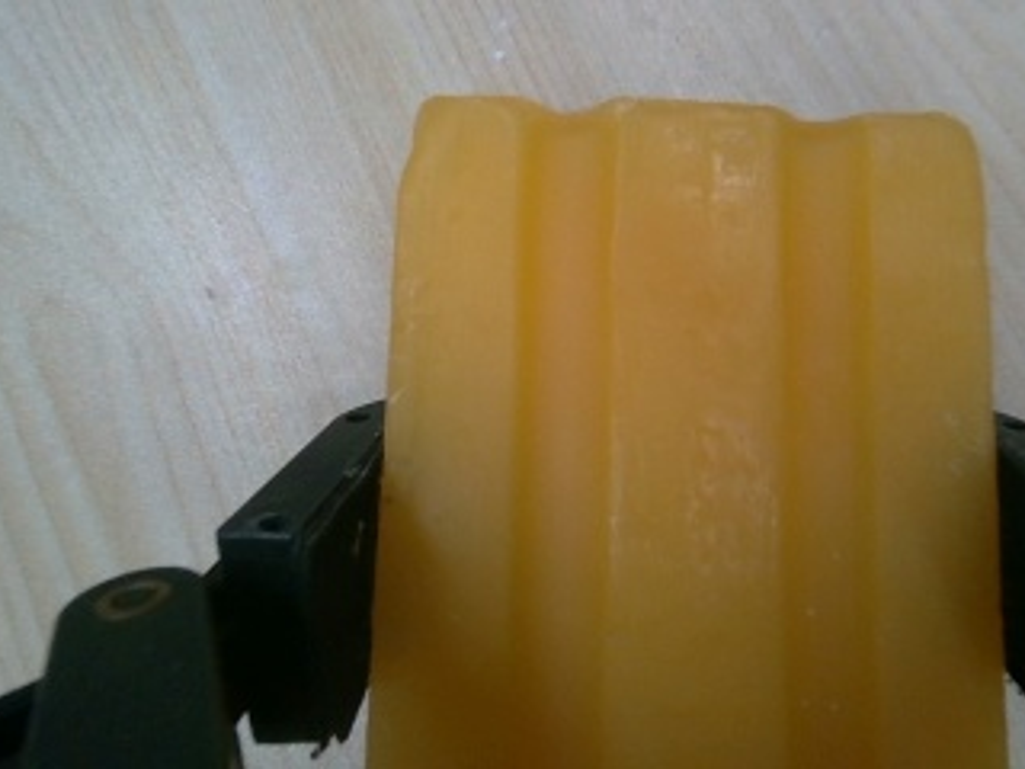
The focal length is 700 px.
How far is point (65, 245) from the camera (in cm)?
10.9
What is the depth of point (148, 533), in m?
0.105
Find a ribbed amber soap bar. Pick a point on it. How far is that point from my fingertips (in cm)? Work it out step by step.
Where the fingertips would meet: at (659, 424), depth ≈ 11.2 cm
Ribbed amber soap bar: at (687, 533), depth ≈ 7.3 cm
Ahead = object depth - fingertip depth = 7.3 - 11.2 = -3.9 cm
Right of the fingertips ≈ 0.0 cm
Down from the fingertips ≈ 0.9 cm
Distance = sqrt(ahead^2 + right^2 + down^2) = sqrt((-3.9)^2 + 0.0^2 + 0.9^2) = 4.0 cm
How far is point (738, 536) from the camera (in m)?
0.073
